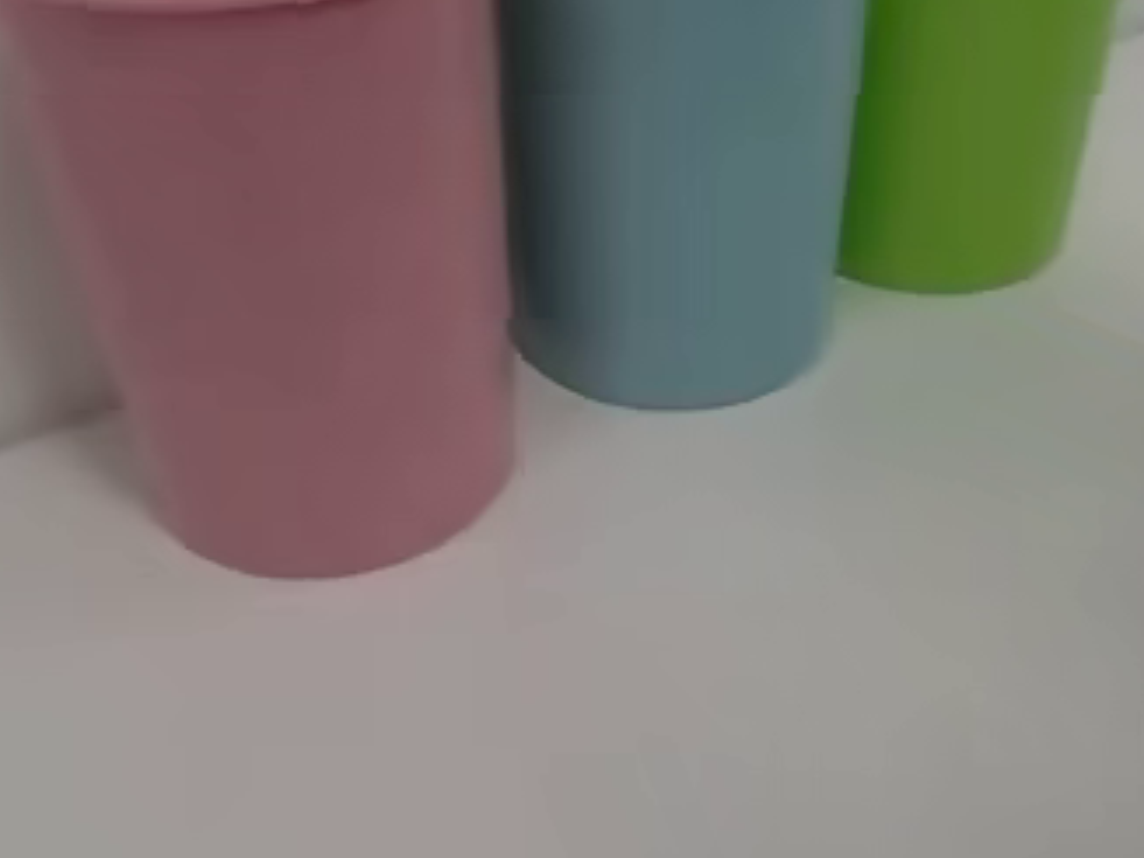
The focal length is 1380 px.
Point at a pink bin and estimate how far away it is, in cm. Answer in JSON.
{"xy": [271, 148], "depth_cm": 41.2}
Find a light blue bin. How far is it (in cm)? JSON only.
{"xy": [680, 8], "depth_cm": 49.0}
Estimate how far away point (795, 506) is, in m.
0.564
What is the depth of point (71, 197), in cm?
43.7
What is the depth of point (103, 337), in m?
0.488
